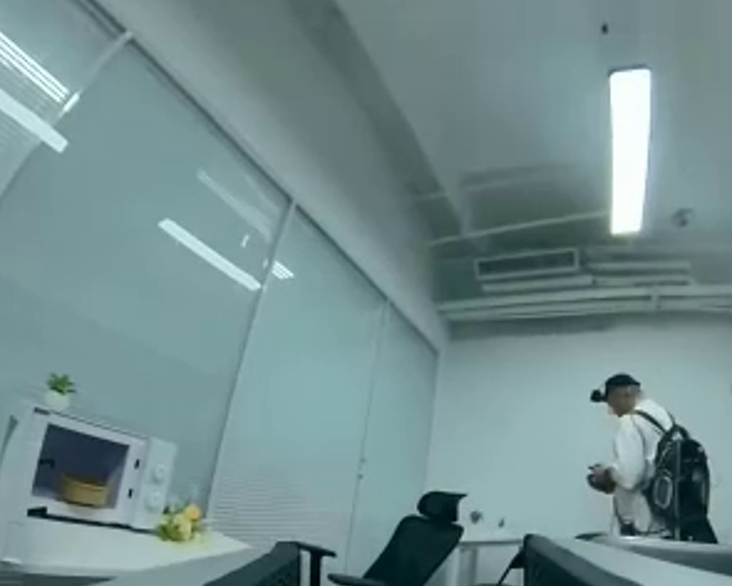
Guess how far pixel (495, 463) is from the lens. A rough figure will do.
Its depth is about 2.8 meters.
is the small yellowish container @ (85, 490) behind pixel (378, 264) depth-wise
Nope
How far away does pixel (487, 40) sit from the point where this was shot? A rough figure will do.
2.0 meters.
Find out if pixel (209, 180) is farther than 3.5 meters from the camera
Nope
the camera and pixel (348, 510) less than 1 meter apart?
Nope
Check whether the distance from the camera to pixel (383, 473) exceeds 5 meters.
Nope
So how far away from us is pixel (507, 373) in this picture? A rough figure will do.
Maybe 3.2 meters.
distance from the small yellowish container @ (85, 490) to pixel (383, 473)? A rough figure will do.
The distance is about 2.0 meters.
